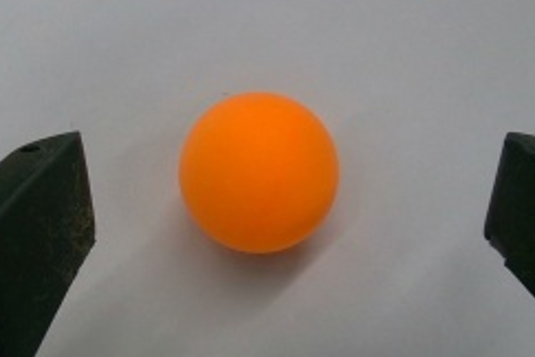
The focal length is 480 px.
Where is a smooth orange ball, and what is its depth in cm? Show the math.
Position in the image: (258, 172)
Edges: (179, 174), (340, 174)
Apparent size = 340 − 179 = 161 px
True size ≈ 3.9 cm
Distance from the camera = focal length × true size ÷ apparent size = 480 × 3.9 ÷ 161 = 11.6 cm
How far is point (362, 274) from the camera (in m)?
0.134
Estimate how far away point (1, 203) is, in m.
0.070
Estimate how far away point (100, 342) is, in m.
0.120
